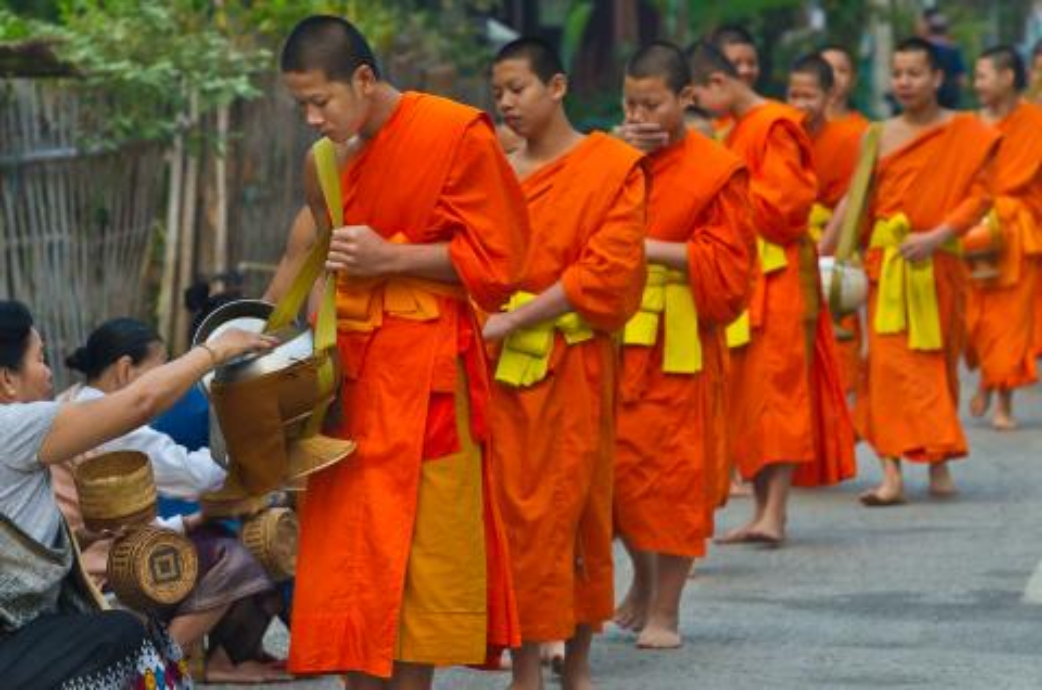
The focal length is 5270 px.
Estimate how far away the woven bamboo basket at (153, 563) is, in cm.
1249.6
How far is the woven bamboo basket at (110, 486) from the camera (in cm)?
1225.0
